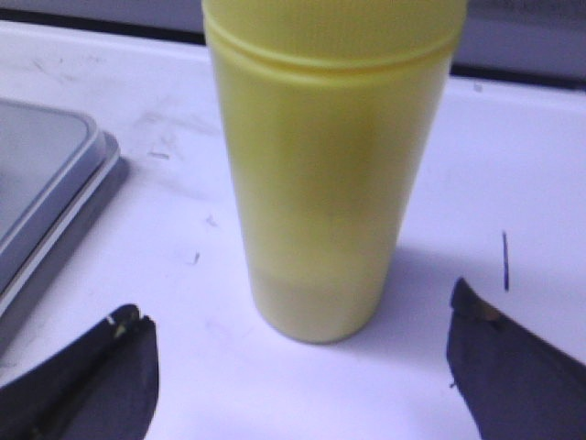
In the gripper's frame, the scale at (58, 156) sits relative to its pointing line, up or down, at 14 millimetres up.
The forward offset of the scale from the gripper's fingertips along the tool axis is 130 millimetres.
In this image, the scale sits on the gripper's left.
